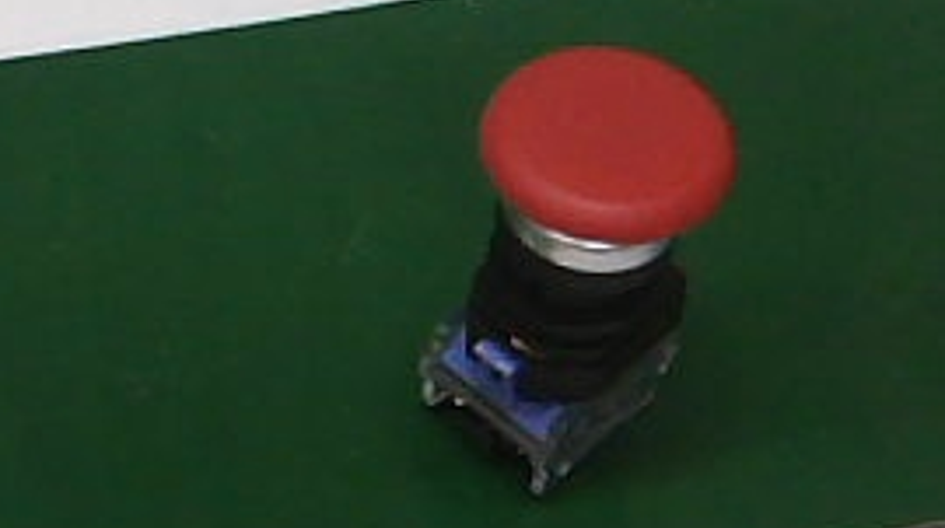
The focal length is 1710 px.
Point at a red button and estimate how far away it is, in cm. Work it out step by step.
Position in the image: (607, 145)
Endpoints: (484, 145), (733, 145)
Size in the image = 733 - 484 = 249 px
Physical size ≈ 3.6 cm
Distance = focal length · physical size / size in the image = 1710 · 3.6 / 249 = 24.7 cm
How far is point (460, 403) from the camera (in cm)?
31.0
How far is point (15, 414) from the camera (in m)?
0.322
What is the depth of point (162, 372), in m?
0.327
